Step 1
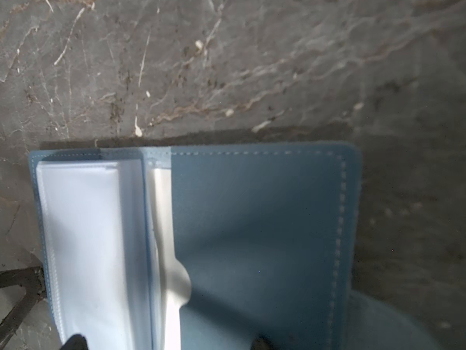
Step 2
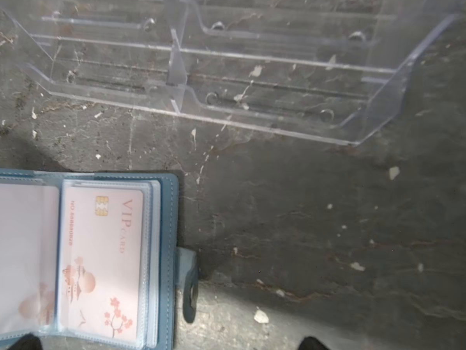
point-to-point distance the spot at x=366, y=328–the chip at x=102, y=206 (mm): 158
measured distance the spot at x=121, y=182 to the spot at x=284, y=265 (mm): 105
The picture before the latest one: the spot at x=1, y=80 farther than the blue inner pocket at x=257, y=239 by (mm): 58
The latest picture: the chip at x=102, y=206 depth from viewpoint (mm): 150
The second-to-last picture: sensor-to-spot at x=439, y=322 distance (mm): 81
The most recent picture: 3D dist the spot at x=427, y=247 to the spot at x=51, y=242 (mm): 210
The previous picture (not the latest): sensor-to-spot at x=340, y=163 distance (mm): 83
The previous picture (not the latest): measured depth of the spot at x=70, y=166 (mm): 101
